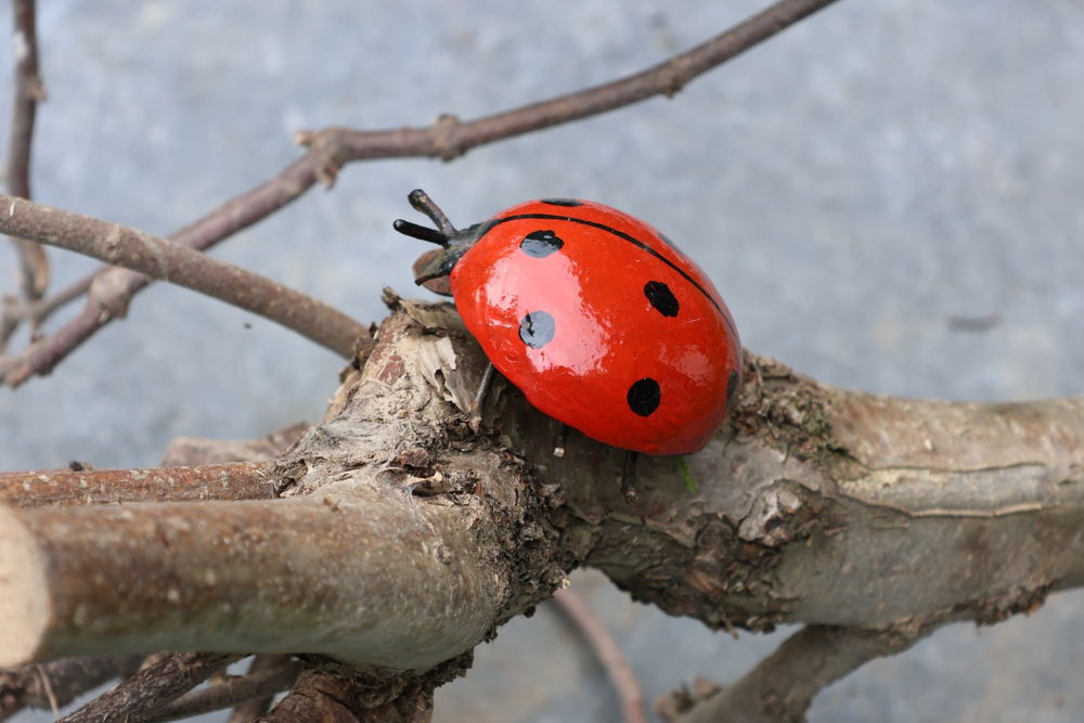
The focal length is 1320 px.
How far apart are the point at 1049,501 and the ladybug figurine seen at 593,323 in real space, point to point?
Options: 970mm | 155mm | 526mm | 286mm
155mm
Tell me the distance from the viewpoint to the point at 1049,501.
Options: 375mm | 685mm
375mm
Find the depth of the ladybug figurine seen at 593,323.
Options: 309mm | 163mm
309mm
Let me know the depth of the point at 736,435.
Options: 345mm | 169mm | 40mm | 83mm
345mm
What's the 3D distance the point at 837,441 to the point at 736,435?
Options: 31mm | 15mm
31mm
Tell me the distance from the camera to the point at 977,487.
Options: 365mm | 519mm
365mm
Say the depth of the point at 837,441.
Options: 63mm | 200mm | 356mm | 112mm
356mm
